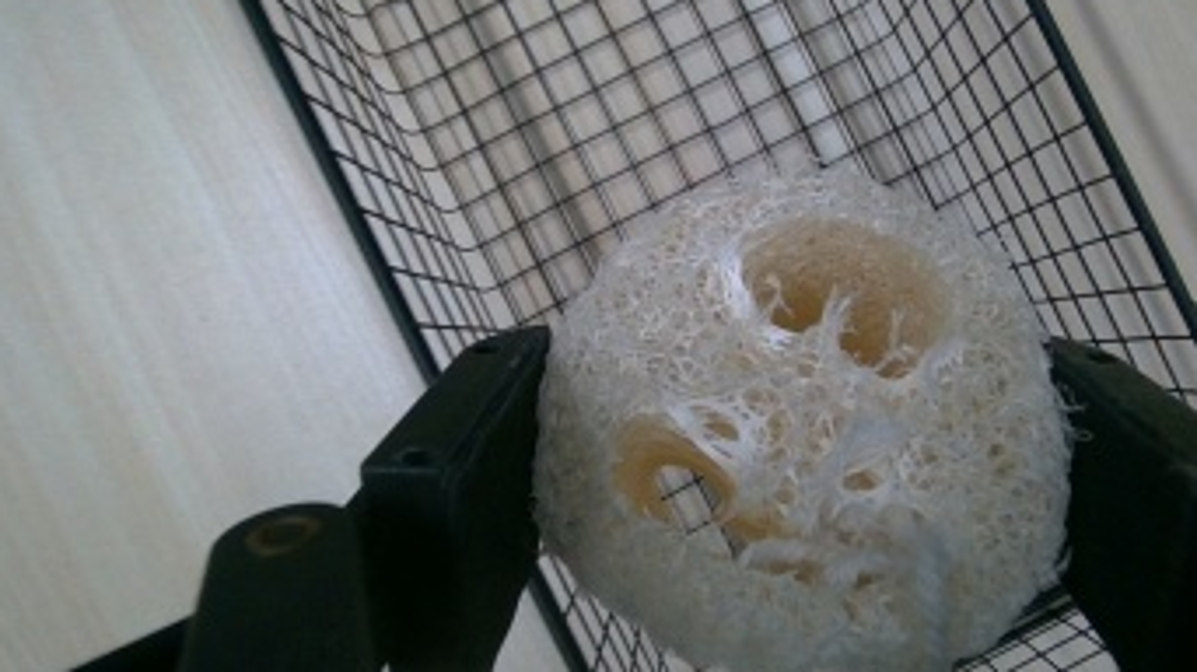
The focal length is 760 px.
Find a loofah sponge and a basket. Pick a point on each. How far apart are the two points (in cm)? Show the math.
Loofah sponge: pixel (803, 449), depth ≈ 7.7 cm
Basket: pixel (551, 61), depth ≈ 22.9 cm
Offset across the image ≈ 10.8 cm
Depth offset = 22.9 - 7.7 = 15.2 cm
Distance = √(offset across the image² + depth offset²) = √(10.8² + 15.2²) = 18.6 cm
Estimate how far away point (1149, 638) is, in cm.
7.1
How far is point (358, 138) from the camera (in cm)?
22.6
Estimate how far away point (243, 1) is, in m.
0.148
